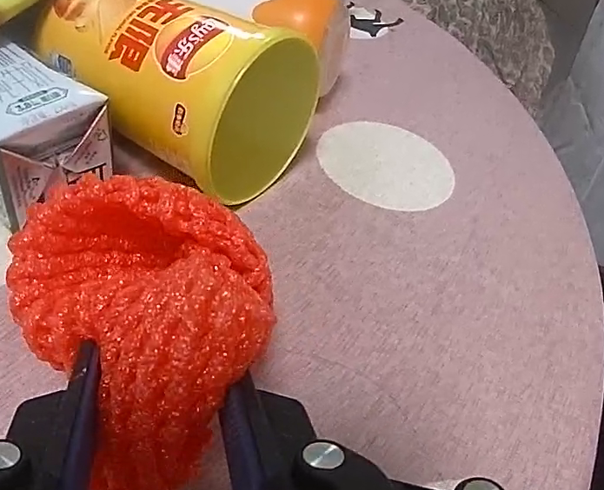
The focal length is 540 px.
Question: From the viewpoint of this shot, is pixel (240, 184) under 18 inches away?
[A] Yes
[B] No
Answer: [A]

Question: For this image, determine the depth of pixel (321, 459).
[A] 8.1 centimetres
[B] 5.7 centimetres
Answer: [A]

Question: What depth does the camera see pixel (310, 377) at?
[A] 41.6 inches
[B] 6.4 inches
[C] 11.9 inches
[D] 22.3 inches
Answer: [B]

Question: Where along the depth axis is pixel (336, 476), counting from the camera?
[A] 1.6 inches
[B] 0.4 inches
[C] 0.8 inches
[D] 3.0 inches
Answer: [D]

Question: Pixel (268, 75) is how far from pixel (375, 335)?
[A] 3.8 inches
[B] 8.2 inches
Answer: [A]

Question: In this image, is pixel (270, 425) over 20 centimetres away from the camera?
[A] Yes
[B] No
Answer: [B]

